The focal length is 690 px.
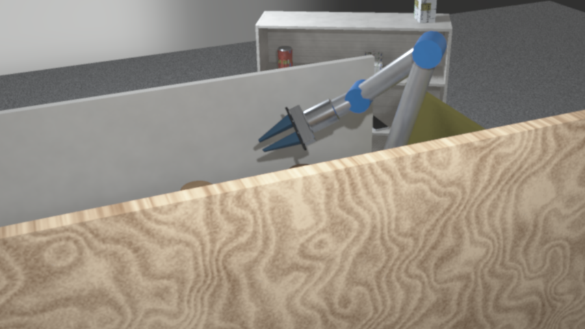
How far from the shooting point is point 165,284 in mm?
682

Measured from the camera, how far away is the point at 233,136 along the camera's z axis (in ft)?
5.977

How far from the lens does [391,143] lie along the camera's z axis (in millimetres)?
1576

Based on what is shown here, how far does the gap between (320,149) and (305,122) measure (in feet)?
0.831

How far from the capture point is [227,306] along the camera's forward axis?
0.722 m

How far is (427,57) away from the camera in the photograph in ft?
4.745

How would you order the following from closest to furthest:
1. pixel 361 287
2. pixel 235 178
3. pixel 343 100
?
pixel 361 287 → pixel 343 100 → pixel 235 178

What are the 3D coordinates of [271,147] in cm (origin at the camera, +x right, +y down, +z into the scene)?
(-5.2, -4.2, 171.0)

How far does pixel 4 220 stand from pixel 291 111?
75.1cm

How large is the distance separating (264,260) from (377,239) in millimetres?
131

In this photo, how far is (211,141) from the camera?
5.920 ft

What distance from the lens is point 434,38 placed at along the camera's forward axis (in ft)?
4.733

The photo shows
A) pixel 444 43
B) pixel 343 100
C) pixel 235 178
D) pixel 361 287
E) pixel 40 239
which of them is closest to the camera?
pixel 40 239

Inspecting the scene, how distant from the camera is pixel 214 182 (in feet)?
6.102

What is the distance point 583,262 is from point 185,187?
951 millimetres

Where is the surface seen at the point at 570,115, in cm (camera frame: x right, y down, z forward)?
(32.4, -5.6, 80.2)

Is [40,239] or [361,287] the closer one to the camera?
[40,239]

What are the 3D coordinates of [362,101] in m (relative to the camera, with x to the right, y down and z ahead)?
(0.169, -0.151, 1.659)

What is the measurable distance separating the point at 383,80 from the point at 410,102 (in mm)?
100

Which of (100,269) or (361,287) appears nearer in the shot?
(100,269)

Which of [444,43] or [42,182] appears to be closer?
[444,43]

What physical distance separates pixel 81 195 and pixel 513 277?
118.7 centimetres

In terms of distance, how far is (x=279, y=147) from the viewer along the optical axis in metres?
1.708
